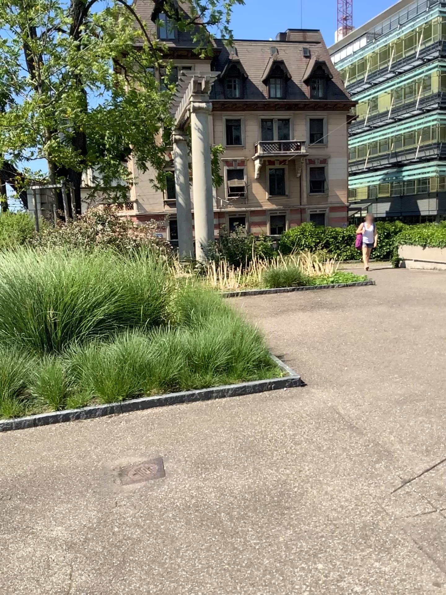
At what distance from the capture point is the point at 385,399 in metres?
3.80

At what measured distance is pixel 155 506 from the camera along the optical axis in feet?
8.56

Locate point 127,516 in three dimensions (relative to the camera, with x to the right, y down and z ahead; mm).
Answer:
(-486, 1160, 2541)

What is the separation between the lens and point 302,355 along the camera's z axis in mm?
4996

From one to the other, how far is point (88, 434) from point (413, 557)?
234 cm

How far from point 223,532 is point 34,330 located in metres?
3.01

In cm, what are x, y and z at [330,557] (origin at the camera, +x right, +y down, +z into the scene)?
(46, 114, 211)

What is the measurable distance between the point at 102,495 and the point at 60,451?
723mm

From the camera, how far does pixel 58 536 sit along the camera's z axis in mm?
2402

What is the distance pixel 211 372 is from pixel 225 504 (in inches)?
76.2

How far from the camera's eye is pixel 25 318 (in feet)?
14.7

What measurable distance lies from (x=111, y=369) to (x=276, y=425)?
150cm

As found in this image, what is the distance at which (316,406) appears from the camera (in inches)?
149

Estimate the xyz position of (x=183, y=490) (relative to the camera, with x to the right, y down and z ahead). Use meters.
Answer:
(-0.22, 1.11, 2.75)

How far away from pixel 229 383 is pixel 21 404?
5.72 feet

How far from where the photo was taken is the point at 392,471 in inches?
109

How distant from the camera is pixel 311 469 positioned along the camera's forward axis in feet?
9.39

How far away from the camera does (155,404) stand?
4098mm
